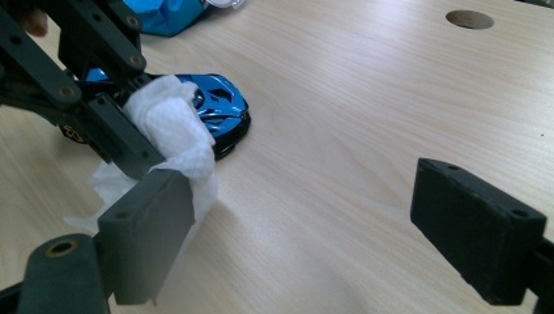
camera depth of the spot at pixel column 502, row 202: 68 mm.
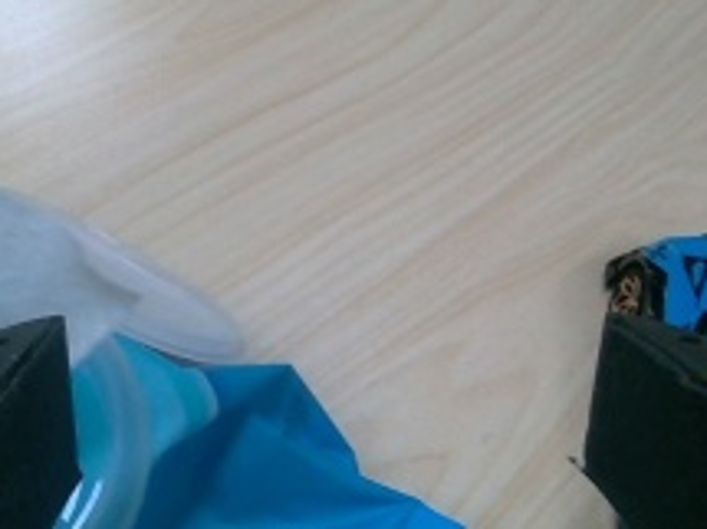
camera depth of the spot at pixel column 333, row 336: 220 mm.
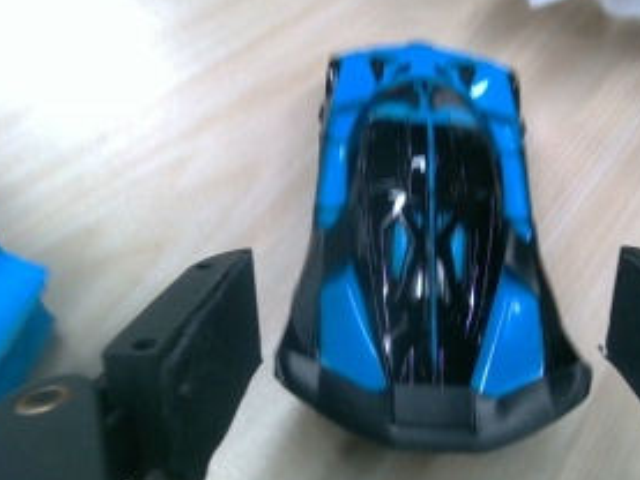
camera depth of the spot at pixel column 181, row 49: 219 mm.
